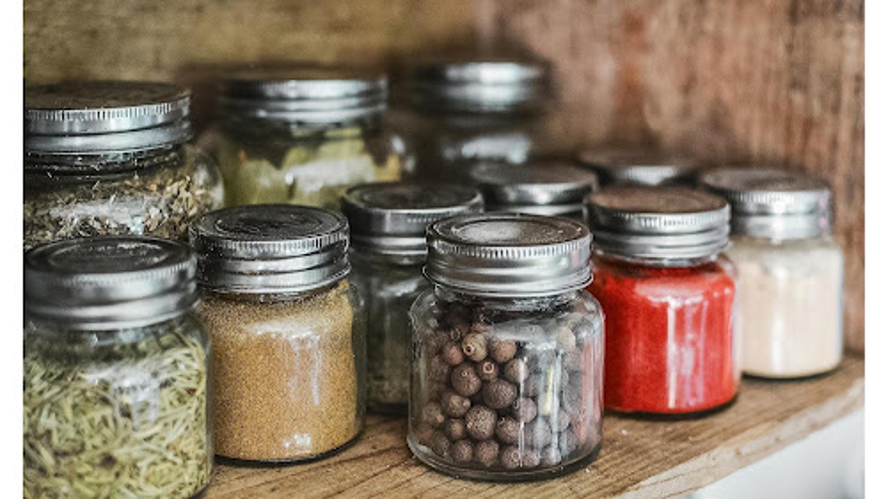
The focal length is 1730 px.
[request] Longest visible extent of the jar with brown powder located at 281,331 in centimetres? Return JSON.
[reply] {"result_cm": 7.9}
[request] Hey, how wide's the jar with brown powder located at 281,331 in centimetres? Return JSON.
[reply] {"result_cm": 4.6}
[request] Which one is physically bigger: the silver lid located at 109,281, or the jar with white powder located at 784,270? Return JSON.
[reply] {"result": "jar with white powder"}
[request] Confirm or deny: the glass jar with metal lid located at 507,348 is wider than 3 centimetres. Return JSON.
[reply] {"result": true}
